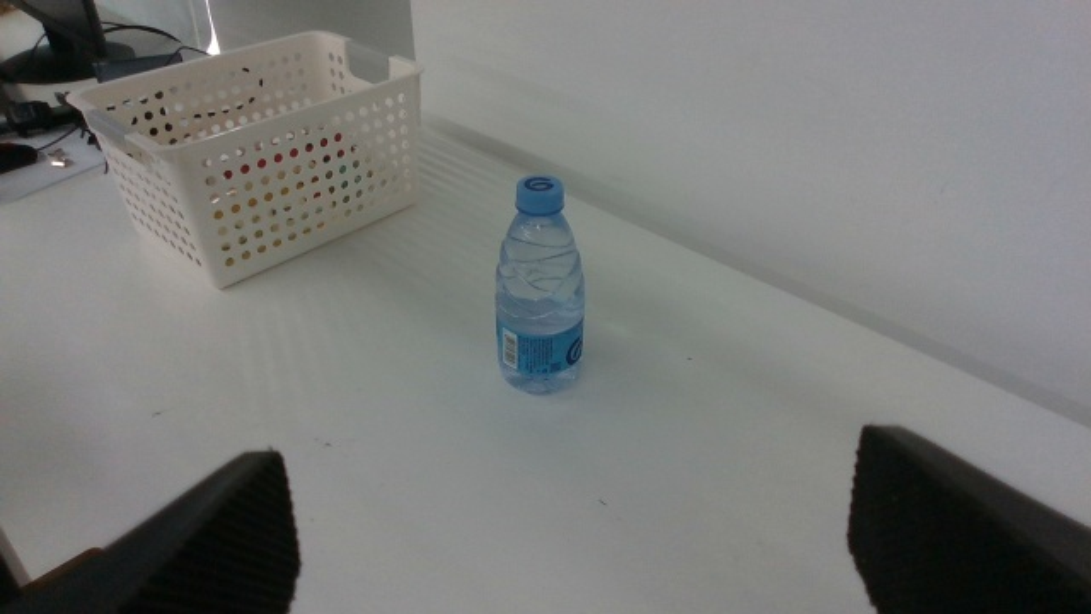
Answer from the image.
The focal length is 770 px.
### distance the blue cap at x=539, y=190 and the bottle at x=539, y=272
55 millimetres.

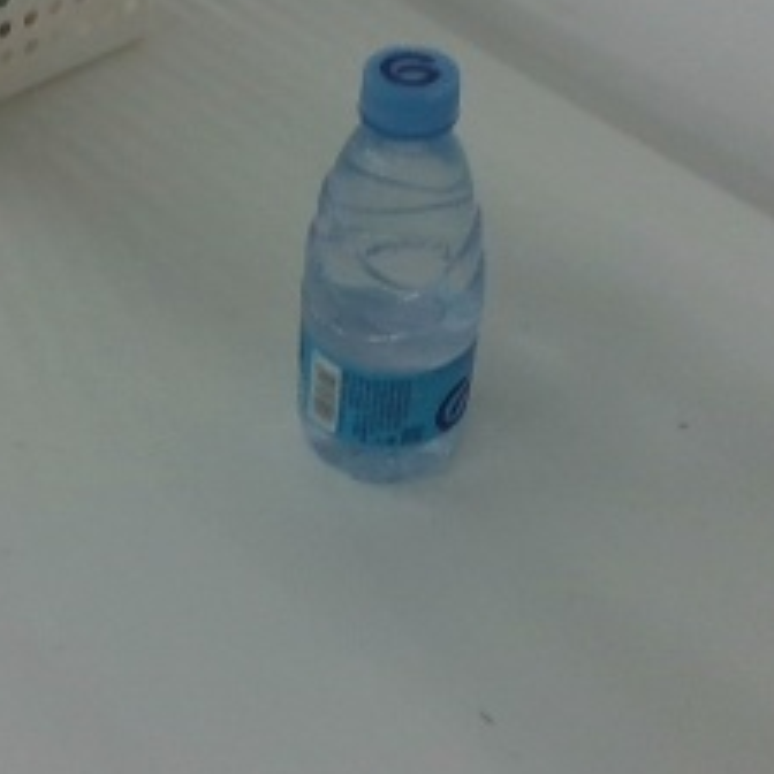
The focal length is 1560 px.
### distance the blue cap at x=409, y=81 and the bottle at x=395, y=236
51 millimetres.

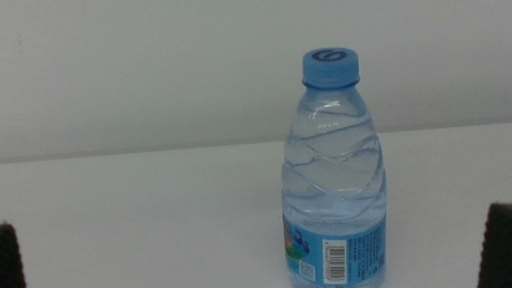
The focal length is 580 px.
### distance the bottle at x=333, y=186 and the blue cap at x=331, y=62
70 millimetres.

